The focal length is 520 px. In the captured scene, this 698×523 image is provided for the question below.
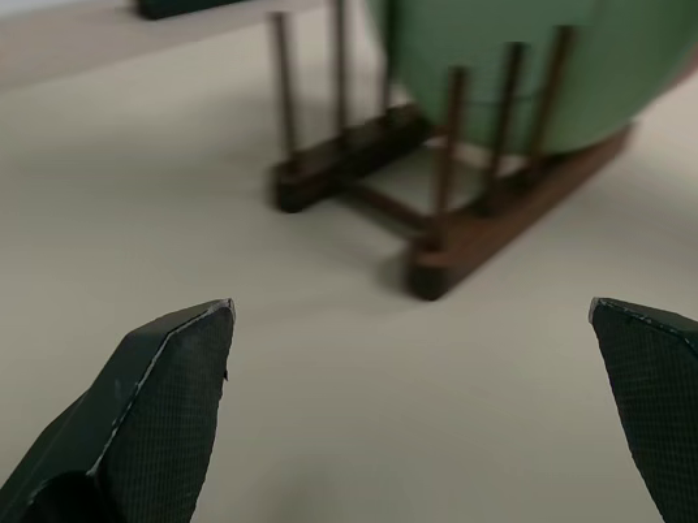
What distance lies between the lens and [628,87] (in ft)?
0.76

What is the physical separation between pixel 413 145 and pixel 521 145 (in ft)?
0.27

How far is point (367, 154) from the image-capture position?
30.5cm

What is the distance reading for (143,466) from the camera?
0.212 feet

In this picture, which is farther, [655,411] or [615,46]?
[615,46]

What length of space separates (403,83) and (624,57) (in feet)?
0.41

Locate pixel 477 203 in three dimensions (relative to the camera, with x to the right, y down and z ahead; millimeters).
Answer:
(62, -28, 249)

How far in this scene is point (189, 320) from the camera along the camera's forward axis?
83 mm

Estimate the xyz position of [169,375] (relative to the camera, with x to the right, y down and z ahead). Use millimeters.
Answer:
(-25, 16, 73)

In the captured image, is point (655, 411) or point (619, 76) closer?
point (655, 411)

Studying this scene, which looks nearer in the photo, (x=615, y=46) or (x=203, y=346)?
(x=203, y=346)

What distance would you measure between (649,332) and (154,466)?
0.08m

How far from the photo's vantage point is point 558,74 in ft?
0.75

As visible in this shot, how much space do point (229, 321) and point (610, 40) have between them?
0.690 feet

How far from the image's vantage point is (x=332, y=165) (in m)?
0.29

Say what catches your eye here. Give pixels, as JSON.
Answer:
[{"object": "green plate", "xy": [522, 37]}]

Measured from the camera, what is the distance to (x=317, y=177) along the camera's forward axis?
0.28 metres

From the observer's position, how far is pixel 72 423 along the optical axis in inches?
2.42
